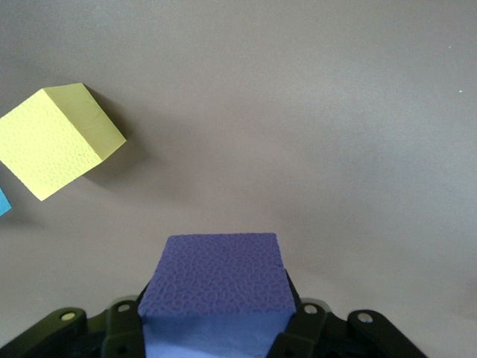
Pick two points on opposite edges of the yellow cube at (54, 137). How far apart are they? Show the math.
True span: about 8.3 cm
Edges: (10, 169), (99, 105)
Apparent span = sqrt((99 - 10)^2 + (169 - 105)^2) = 110 px
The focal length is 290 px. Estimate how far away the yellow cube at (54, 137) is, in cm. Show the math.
Distance from the camera = focal length * true span / apparent span = 290 * 8.3 / 110 = 21.9 cm
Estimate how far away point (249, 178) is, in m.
0.288
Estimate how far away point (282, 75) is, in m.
0.253
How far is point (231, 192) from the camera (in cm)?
29.3
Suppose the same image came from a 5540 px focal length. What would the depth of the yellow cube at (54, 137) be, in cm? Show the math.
Distance from the camera = focal length * true span / apparent span = 5540 * 8.3 / 110 = 418.0 cm
